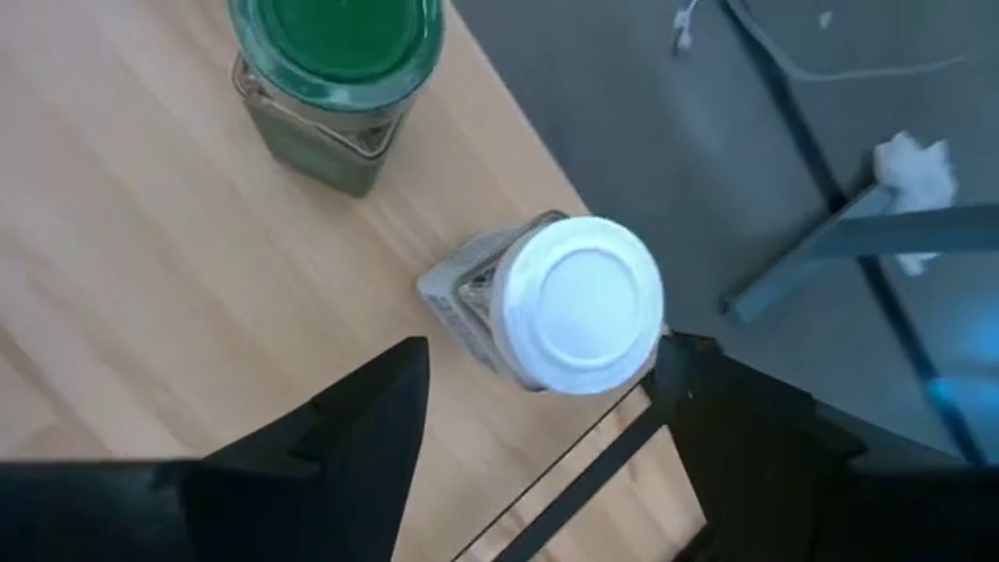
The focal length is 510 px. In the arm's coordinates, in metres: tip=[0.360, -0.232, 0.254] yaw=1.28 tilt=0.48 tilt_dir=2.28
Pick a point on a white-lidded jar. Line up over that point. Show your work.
White-lidded jar: pixel (586, 302)
Where the gripper would land: (525, 356)
Gap right in the image ≈ 0.015 m
Gap up in the image ≈ 0.013 m
Image right, in the arm's axes = (cos(yaw), sin(yaw)) = (cos(1.28), sin(1.28)) = (0.287, 0.958)
Image up, in the arm's axes = (-sin(yaw), cos(yaw)) = (-0.958, 0.287)
Move = gap right × image right + gap up × image up = 0.015 × (0.287, 0.958) + 0.013 × (-0.958, 0.287) = (-0.008, 0.018) m
Target = tip + move = (0.360, -0.232) + (-0.008, 0.018) = (0.352, -0.214) m
Distance to move = √((-0.008)² + 0.018²) = 0.01970 m
Lined up to begin with (within 0.02 m)? 0.01970 < 0.02, so yes
